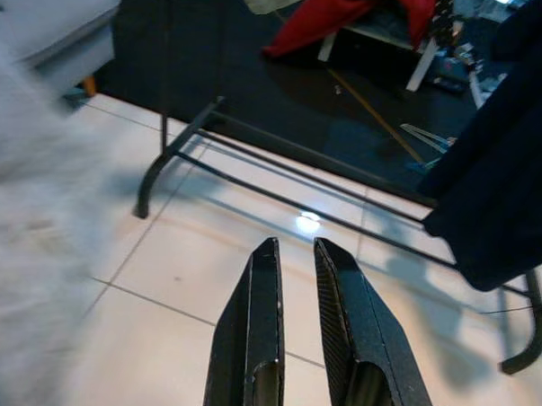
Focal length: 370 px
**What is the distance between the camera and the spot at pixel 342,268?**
0.089 m

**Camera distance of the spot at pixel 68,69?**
0.939 m

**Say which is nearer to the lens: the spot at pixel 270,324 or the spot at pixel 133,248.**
the spot at pixel 270,324

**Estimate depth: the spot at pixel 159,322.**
0.787 m

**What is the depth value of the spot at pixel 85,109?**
1.161 m

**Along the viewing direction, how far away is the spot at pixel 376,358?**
0.066 m

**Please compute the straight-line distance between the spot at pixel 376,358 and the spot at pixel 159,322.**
0.799 m

